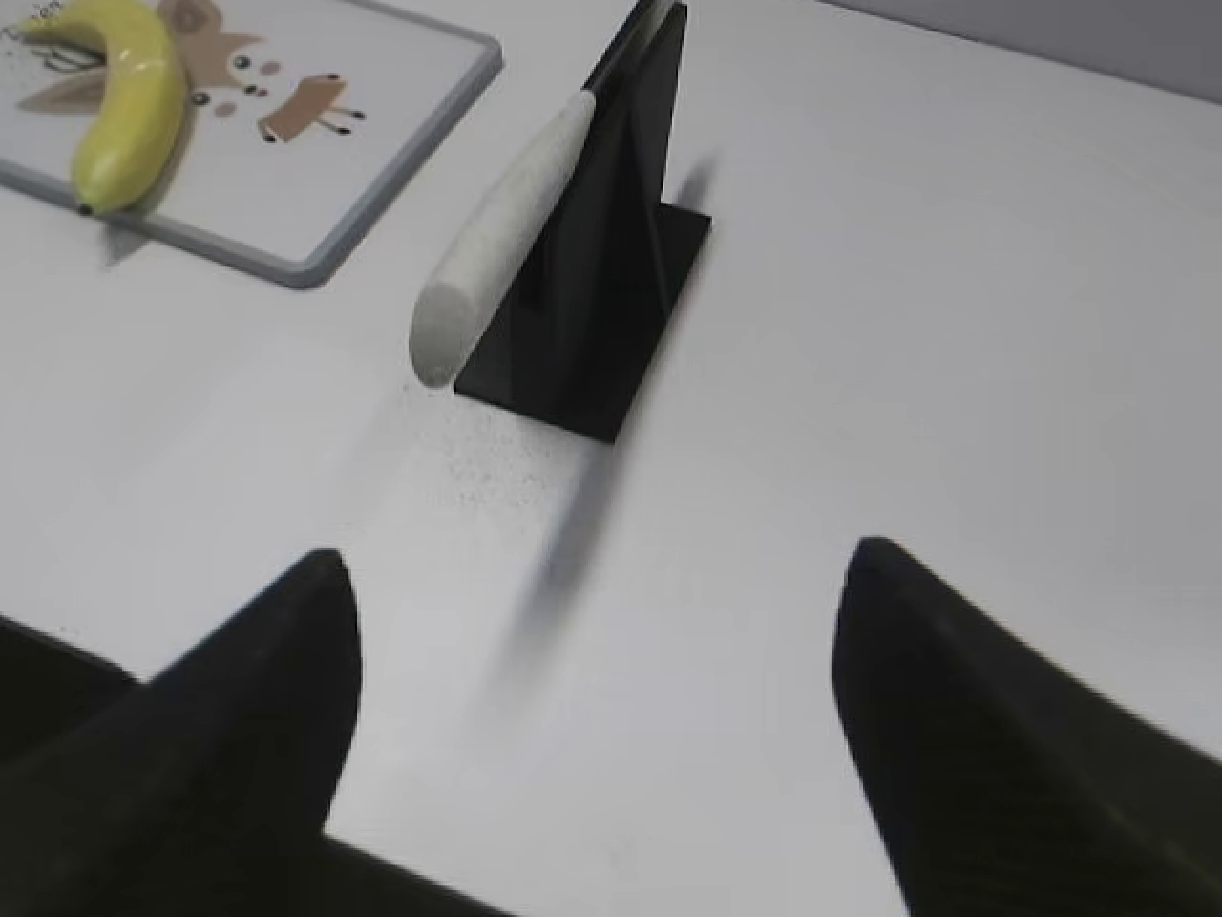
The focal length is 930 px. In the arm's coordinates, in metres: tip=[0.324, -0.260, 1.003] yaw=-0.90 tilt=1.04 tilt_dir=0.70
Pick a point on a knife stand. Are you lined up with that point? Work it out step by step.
Knife stand: pixel (590, 268)
Where the gripper would land if it went straight down: (632, 906)
Offset right in the image ~ -0.010 m
Offset up in the image ~ 0.227 m
Image right, in the arm's axes = (cos(yaw), sin(yaw)) = (cos(-0.90), sin(-0.90)) = (0.622, -0.783)
Image up, in the arm's axes = (-sin(yaw), cos(yaw)) = (0.783, 0.622)
Move = offset right * image right + offset up * image up = -0.010 * (0.622, -0.783) + 0.227 * (0.783, 0.622) = (0.172, 0.149) m
New position = tip + move = (0.324, -0.260) + (0.172, 0.149) = (0.496, -0.111) m
Distance to move = sqrt(0.172**2 + 0.149**2) = 0.228 m
Lined up (within 0.02 m)? 0.228 >= 0.02, so no
